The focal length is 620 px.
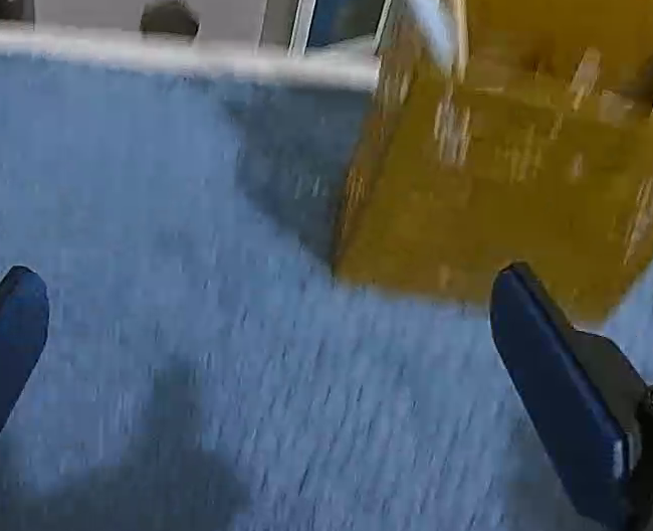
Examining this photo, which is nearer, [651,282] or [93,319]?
[93,319]

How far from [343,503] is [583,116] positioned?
6.71 inches

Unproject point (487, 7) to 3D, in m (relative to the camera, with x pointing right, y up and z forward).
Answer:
(0.076, 0.113, 0.258)

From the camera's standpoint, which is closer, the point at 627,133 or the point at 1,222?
the point at 627,133

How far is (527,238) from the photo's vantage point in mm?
264

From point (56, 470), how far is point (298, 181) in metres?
0.194

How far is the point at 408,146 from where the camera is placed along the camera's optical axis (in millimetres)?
229

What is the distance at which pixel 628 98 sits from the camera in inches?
11.34

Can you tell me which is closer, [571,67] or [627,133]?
[627,133]

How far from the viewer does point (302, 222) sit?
314 mm

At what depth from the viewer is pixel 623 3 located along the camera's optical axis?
0.250 metres

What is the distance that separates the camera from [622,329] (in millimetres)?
317

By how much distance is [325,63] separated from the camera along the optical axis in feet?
1.342

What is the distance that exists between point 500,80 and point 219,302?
151 millimetres

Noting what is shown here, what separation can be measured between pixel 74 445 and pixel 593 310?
24.9 cm

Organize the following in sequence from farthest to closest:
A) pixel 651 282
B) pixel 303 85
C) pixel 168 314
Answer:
pixel 303 85 > pixel 651 282 > pixel 168 314

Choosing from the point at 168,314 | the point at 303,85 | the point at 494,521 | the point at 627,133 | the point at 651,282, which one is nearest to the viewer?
the point at 627,133

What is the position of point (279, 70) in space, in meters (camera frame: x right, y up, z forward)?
(-0.030, 0.126, 0.389)

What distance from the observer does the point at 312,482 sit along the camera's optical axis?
23.4cm

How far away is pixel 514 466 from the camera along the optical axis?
25.6 cm

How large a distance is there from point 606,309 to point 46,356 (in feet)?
0.876

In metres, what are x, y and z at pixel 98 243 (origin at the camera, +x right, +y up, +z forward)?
(-0.105, 0.007, 0.276)

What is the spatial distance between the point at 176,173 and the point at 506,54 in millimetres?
177
